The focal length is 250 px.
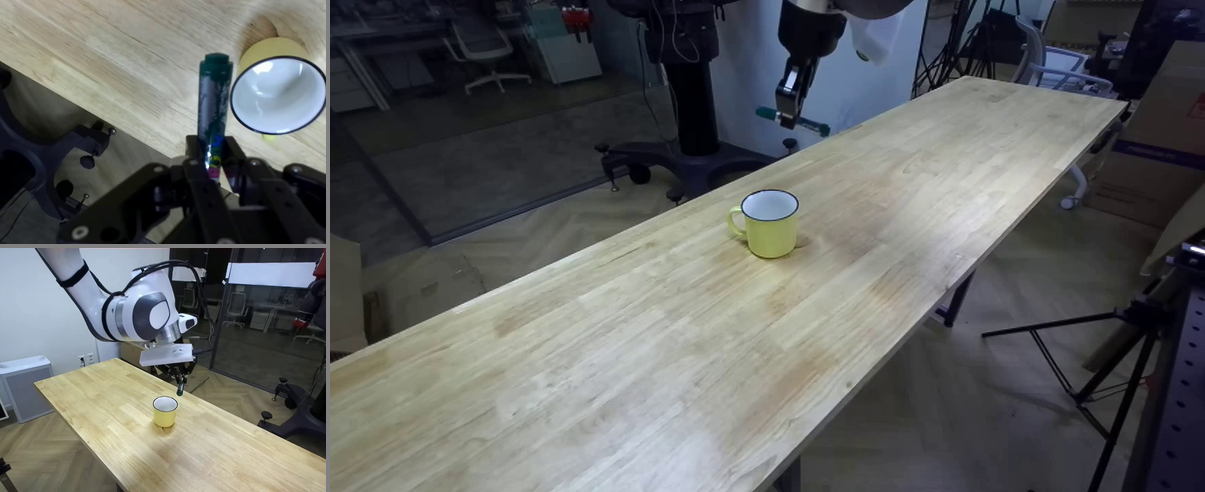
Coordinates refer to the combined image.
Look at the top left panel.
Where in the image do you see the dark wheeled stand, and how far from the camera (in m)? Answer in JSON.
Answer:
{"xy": [40, 149], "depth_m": 1.323}

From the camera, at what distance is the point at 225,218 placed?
3.16 inches

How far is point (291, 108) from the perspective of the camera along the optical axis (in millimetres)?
301

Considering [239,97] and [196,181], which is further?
[239,97]

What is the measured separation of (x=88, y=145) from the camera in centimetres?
126.0

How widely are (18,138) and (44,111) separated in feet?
0.84

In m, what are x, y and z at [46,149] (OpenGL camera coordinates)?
(-0.614, -0.144, -1.320)

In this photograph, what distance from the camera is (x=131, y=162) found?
152.8 centimetres

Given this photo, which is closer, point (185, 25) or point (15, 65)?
point (185, 25)

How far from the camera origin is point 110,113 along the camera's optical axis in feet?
1.50

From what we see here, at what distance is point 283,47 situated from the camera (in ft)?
0.87

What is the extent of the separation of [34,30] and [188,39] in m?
0.25

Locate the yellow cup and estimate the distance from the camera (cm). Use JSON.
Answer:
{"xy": [274, 48], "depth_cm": 26.4}

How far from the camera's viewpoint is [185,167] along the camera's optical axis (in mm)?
123

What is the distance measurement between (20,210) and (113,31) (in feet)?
7.62

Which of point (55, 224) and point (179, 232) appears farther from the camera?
point (55, 224)

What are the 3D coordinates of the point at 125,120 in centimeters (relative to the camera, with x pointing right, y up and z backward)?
(-6.9, 0.3, -45.8)

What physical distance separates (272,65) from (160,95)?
0.17m

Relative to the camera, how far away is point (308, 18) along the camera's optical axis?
0.29 m
